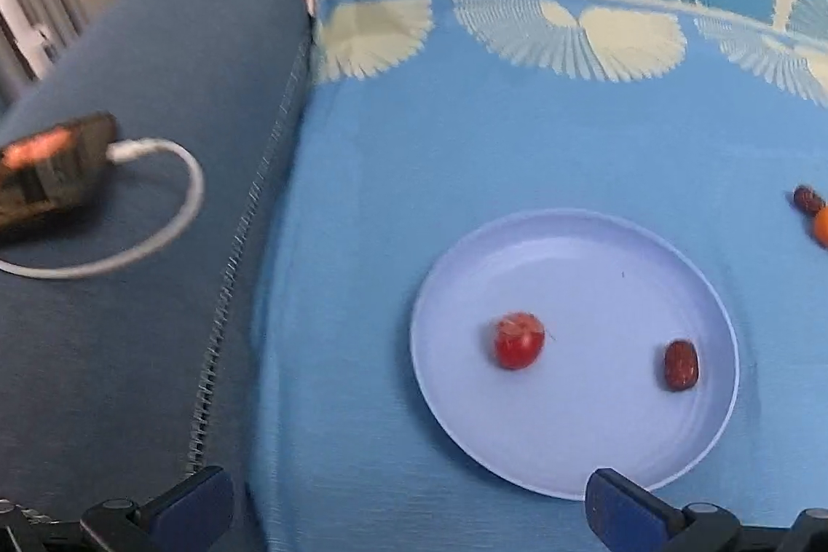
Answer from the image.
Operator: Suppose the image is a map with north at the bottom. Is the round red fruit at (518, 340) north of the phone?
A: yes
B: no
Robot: A
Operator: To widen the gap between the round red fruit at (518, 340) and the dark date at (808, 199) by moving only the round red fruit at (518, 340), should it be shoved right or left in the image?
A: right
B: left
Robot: B
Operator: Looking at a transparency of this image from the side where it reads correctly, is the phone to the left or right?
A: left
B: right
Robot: A
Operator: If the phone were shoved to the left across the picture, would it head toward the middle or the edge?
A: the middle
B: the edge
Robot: B
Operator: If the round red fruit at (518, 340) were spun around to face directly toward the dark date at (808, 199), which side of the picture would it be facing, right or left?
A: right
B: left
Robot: A
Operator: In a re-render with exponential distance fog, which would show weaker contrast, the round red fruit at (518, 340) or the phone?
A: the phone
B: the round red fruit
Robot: B
